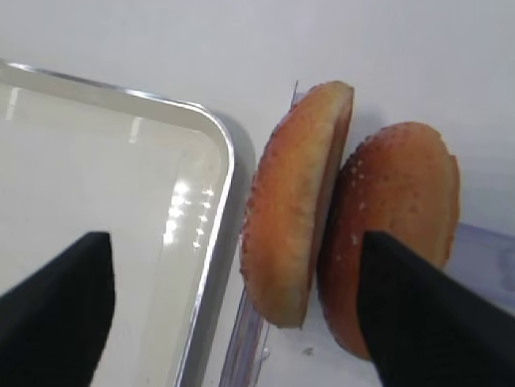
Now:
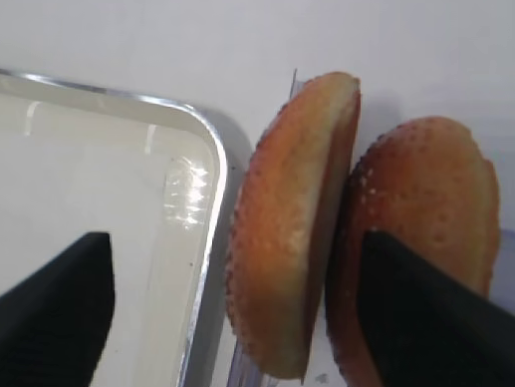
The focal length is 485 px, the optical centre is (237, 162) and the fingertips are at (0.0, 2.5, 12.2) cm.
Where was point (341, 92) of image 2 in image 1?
[340, 96]
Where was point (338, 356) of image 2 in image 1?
[327, 314]
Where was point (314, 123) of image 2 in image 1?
[321, 116]
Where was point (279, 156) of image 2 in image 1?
[293, 140]
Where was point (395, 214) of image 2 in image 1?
[379, 193]
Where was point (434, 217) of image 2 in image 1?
[409, 194]
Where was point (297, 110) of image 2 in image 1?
[306, 107]
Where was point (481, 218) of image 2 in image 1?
[446, 196]
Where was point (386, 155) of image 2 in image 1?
[373, 149]
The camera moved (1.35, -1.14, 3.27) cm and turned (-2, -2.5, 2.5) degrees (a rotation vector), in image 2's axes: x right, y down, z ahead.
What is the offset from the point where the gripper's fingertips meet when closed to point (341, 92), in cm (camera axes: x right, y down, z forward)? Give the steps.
Match in image 1: (340, 96)
Lens distortion: small
Corrected for the turn = (340, 96) rotated by (2, 2.5, -2.5) degrees = (360, 73)
Parallax in x = 360 - 341 = 19 px
Pixels from centre = 360 - 237 = 123 px
Depth = (focal length * move right - pixels from centre * move ahead) / parallax = (485 * 1.35 - 123 * 3.27) / 19 = (654.75 - 402.21) / 19 = 252.54 / 19 = 13.3 cm
Right of the camera = (x - centre x) * depth / focal length = (341 - 237) * 13.3 / 485 = 2.9 cm
Down from the camera = (y - centre y) * depth / focal length = (92 - 162) * 13.3 / 485 = -1.9 cm
Offset = (right, down, depth) - fingertips = (2.9, -1.9, 13.3) - (0.0, 2.5, 12.2) = (2.9, -4.4, 1.1) cm
Between the fingers? no
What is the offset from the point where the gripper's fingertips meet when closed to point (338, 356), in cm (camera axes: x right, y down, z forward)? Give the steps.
Match in image 1: (327, 314)
Lens distortion: small
Corrected for the turn = (327, 314) rotated by (2, 2.5, -2.5) degrees = (354, 292)
Parallax in y = 292 - 356 = -64 px
Pixels from centre = 292 - 162 = 130 px
Depth = (focal length * move down - pixels from centre * move ahead) / parallax = (485 * (-1.14) - 130 * 3.27) / (-64) = (-552.9 - 425.1) / (-64) = -978 / (-64) = 15.3 cm
Right of the camera = (x - centre x) * depth / focal length = (338 - 237) * 15.3 / 485 = 3.2 cm
Down from the camera = (y - centre y) * depth / focal length = (356 - 162) * 15.3 / 485 = 6.1 cm
Offset = (right, down, depth) - fingertips = (3.2, 6.1, 15.3) - (0.0, 2.5, 12.2) = (3.2, 3.6, 3.1) cm
Between the fingers? no
